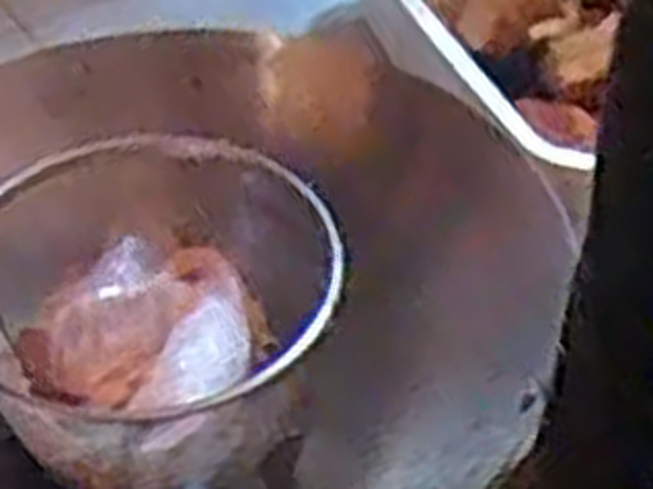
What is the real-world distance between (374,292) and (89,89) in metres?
0.198

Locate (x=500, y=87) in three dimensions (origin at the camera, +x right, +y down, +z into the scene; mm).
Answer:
(91, -83, 856)

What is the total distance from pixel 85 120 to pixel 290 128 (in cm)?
11.7

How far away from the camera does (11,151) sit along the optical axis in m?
0.836

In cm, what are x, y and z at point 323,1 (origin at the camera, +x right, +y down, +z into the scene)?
(-0.3, -16.3, 107.2)

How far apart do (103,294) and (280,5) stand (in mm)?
369

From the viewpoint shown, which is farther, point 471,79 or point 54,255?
point 471,79

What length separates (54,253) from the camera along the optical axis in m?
0.747

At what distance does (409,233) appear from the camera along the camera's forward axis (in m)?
0.768

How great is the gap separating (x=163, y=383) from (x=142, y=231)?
0.078m

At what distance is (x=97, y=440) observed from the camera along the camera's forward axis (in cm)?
68.8

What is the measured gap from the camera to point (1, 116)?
2.695 feet

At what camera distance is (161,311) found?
762mm

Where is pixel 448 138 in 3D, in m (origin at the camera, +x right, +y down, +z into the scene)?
(0.059, -0.051, 0.778)

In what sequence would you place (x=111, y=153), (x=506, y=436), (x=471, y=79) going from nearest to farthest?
(x=506, y=436) < (x=111, y=153) < (x=471, y=79)

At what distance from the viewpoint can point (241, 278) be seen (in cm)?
78.7

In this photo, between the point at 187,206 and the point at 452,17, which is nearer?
the point at 187,206

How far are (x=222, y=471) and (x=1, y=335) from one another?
12.4 cm

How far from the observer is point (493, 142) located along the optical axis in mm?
776

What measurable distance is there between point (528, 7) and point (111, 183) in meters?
0.273

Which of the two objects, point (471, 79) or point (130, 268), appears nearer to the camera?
point (130, 268)

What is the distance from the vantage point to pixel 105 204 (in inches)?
29.95

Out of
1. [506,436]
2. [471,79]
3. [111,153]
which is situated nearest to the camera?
[506,436]
